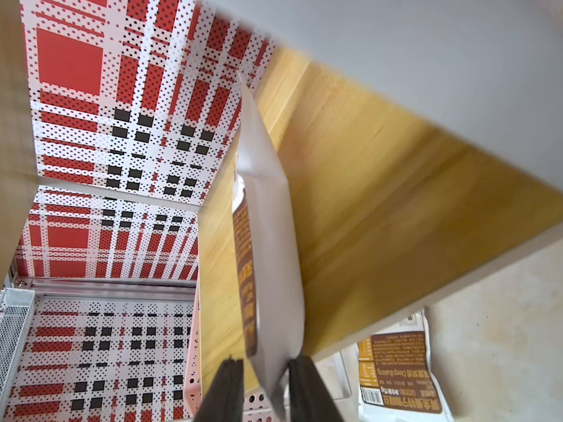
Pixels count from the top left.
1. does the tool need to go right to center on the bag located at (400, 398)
yep
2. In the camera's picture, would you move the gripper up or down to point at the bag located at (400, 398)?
down
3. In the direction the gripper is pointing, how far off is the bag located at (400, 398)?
roughly 9.7cm
